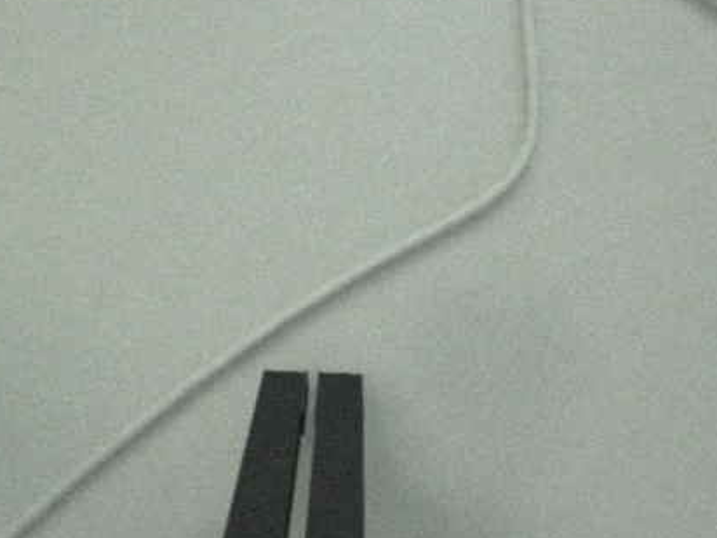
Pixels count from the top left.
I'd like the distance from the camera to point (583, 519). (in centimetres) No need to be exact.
14 cm
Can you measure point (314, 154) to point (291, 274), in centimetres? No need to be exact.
4 cm
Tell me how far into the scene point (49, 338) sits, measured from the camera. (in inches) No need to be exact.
6 in
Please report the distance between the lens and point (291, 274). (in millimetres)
155 mm
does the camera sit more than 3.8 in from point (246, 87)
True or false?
true
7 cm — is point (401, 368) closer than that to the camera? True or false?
false
